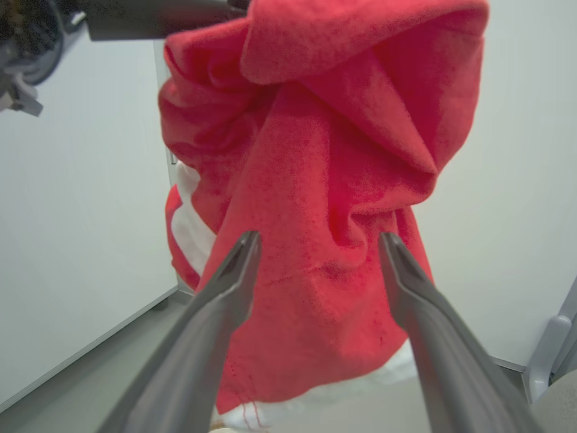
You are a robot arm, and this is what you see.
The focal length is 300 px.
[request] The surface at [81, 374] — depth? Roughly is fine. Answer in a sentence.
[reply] From where the picture was taken, the surface at [81, 374] is about 69 centimeters away.
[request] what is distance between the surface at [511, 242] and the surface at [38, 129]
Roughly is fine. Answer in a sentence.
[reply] The segment joining the surface at [511, 242] and the surface at [38, 129] has a length of 89 centimeters.
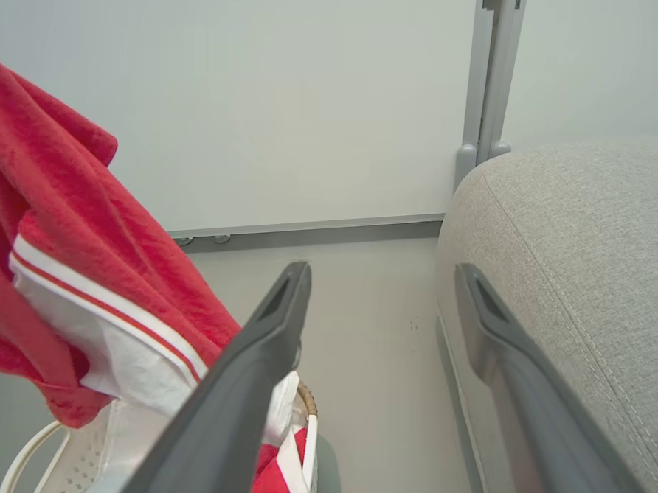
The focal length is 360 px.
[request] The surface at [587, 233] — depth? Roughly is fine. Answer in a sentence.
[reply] From where the picture was taken, the surface at [587, 233] is about 28 centimeters away.
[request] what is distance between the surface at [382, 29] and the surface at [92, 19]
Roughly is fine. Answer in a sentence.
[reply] The segment joining the surface at [382, 29] and the surface at [92, 19] has a length of 46 centimeters.
